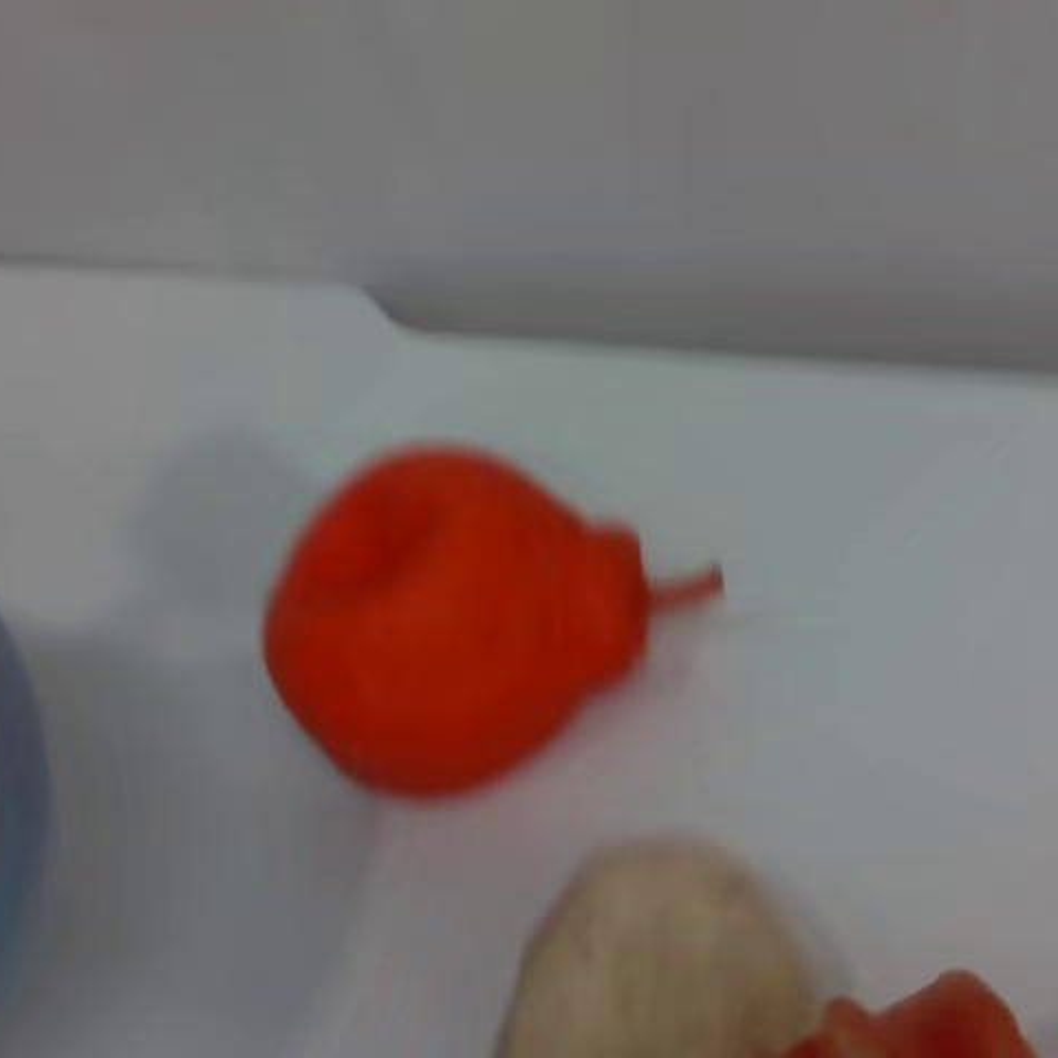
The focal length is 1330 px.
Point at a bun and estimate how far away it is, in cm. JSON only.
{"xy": [660, 959], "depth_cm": 22.9}
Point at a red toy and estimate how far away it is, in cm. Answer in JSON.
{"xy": [452, 620], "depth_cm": 28.5}
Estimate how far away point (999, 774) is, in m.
0.280
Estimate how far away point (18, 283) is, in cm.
58.3
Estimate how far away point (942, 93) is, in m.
0.336
